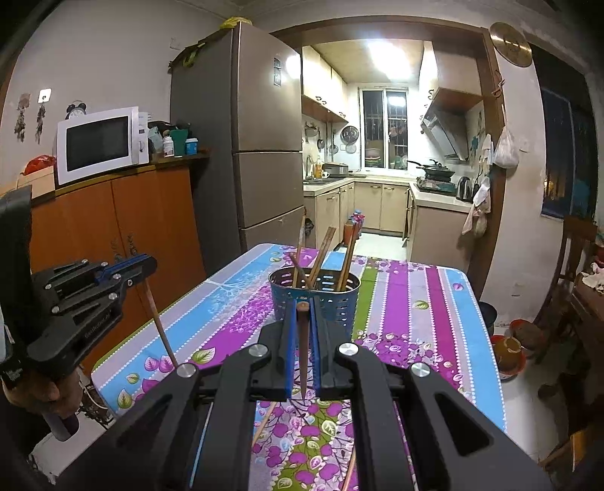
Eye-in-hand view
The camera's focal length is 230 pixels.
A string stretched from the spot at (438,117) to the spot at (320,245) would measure 172 cm.
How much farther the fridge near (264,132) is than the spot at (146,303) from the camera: 19 cm.
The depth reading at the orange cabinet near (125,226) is 71 cm.
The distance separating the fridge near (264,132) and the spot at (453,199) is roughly 159 cm.
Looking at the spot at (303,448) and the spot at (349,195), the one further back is the spot at (349,195).
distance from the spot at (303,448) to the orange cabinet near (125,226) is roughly 93 cm
